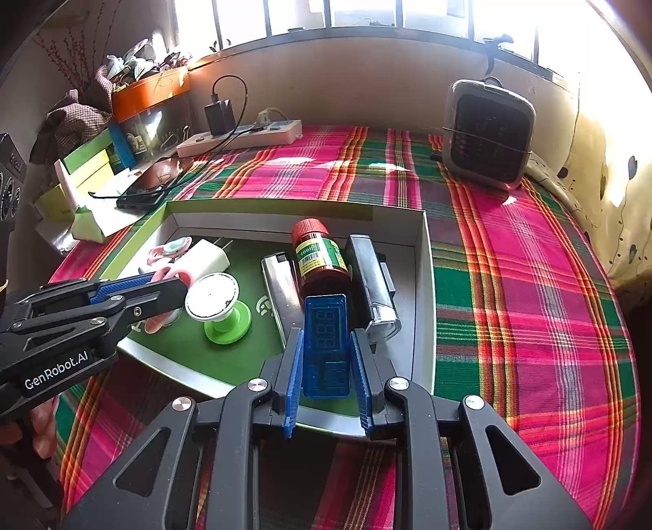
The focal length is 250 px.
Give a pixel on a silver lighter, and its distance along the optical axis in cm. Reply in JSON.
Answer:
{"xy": [281, 294], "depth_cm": 15.5}

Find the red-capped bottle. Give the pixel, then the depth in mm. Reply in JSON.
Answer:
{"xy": [320, 259], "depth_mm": 142}

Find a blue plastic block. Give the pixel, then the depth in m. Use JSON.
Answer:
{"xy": [326, 347], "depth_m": 0.117}

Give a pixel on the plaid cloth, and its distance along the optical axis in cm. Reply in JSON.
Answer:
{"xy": [509, 285], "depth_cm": 15.9}

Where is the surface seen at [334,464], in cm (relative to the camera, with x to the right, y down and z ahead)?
(0.5, 9.4, 9.8)

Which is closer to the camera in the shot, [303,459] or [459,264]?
[303,459]

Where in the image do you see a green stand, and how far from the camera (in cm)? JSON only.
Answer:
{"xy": [214, 300], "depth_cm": 12.8}

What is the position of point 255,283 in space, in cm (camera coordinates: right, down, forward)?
(-4.9, 0.7, 17.6)

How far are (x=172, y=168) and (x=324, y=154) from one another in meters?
0.253

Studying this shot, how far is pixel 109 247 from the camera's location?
0.235 metres

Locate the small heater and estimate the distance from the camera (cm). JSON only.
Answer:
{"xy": [489, 139], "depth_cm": 21.6}

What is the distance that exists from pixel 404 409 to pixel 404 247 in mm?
141

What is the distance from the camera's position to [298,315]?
144 millimetres

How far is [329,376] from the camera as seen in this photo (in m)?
0.113

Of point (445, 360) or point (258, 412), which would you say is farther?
point (445, 360)

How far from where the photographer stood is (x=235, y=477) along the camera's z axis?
0.134 ft

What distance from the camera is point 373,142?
14.09 inches

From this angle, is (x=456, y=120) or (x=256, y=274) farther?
(x=456, y=120)

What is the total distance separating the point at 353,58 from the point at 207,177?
14.09 inches

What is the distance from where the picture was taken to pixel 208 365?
135 mm

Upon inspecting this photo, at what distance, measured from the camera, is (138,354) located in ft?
0.448

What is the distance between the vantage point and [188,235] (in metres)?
0.222

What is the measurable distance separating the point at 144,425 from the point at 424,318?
185 millimetres
